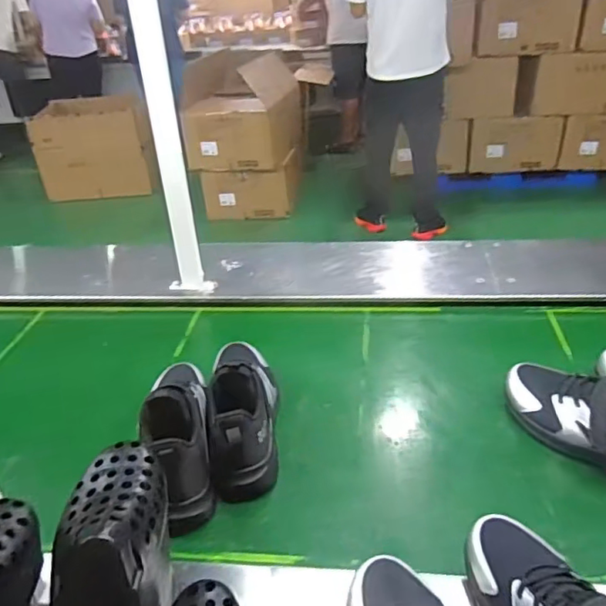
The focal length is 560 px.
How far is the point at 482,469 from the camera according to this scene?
0.732 metres

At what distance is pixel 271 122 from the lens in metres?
2.833

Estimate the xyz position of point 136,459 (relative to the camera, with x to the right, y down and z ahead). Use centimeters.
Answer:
(-16.0, 15.0, 53.7)

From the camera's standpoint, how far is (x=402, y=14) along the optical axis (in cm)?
228.4

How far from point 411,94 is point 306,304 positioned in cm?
177.4

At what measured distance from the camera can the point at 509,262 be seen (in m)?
1.133

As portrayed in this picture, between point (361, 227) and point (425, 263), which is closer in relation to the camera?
point (425, 263)

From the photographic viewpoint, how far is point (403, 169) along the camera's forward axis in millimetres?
2752

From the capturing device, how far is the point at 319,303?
1.130 meters

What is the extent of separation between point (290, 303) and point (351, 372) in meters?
0.259

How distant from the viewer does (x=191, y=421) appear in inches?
27.95

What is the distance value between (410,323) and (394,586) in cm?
54.4

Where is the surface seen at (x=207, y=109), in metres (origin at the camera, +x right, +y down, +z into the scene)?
(-0.475, -0.955, 2.766)

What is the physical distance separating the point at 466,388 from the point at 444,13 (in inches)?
81.28

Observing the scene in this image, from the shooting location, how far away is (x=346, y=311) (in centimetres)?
108.6

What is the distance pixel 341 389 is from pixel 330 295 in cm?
30.2

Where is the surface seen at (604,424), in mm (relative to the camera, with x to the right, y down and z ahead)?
(362, 146, 671)

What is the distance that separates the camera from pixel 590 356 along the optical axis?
2.978 feet

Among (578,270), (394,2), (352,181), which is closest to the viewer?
(578,270)

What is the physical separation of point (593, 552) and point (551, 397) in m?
0.204

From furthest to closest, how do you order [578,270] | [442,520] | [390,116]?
[390,116] > [578,270] > [442,520]

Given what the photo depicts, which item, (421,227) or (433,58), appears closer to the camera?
(433,58)
